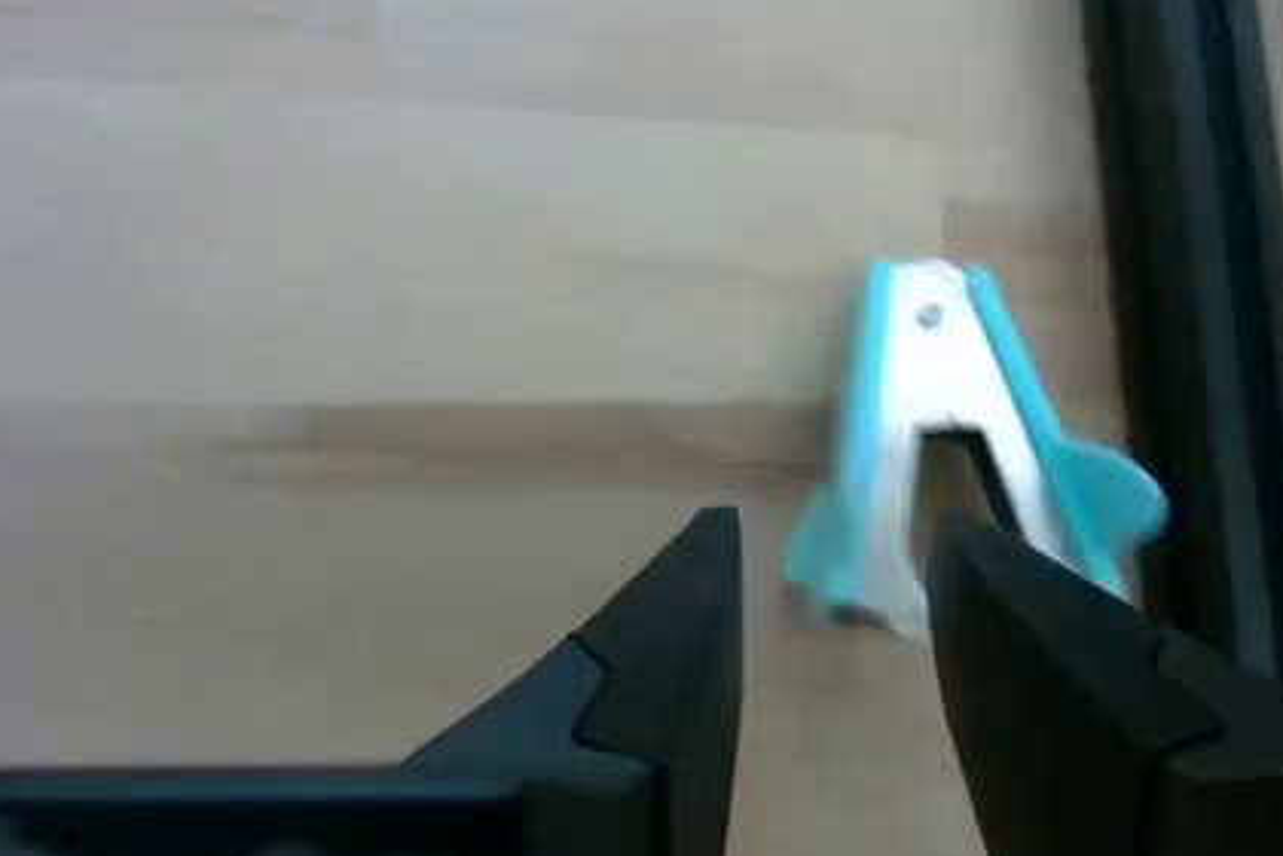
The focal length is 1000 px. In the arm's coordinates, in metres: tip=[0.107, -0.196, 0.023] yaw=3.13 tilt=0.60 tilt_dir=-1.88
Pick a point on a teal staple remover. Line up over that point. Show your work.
Teal staple remover: at (966, 444)
Going straight down, the gripper lands at: (776, 571)
Offset right in the picture ≈ 0.029 m
Offset up in the picture ≈ 0.019 m
Picture right, in the arm's axes = (cos(yaw), sin(yaw)) = (cos(3.13), sin(3.13)) = (-1.000, 0.012)
Picture up, in the arm's axes = (-sin(yaw), cos(yaw)) = (-0.012, -1.000)
Move = offset right × picture right + offset up × picture up = 0.029 × (-1.000, 0.012) + 0.019 × (-0.012, -1.000) = (-0.029, -0.019) m
New position = tip + move = (0.107, -0.196) + (-0.029, -0.019) = (0.078, -0.215) m
Length of the move = √((-0.029)² + (-0.019)²) = 0.035 m
Lined up before moving (within 0.02 m)? 0.035 ≥ 0.02, so no
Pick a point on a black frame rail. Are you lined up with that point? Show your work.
Black frame rail: at (1195, 246)
Going straight down, the gripper lands at: (776, 571)
Offset right in the picture ≈ 0.069 m
Offset up in the picture ≈ 0.053 m
Picture right, in the arm's axes = (cos(yaw), sin(yaw)) = (cos(3.13), sin(3.13)) = (-1.000, 0.012)
Picture up, in the arm's axes = (-sin(yaw), cos(yaw)) = (-0.012, -1.000)
Move = offset right × picture right + offset up × picture up = 0.069 × (-1.000, 0.012) + 0.053 × (-0.012, -1.000) = (-0.070, -0.052) m
New position = tip + move = (0.107, -0.196) + (-0.070, -0.052) = (0.037, -0.248) m
Length of the move = √((-0.070)² + (-0.052)²) = 0.087 m
Lined up (within 0.02 m)? 0.087 ≥ 0.02, so no
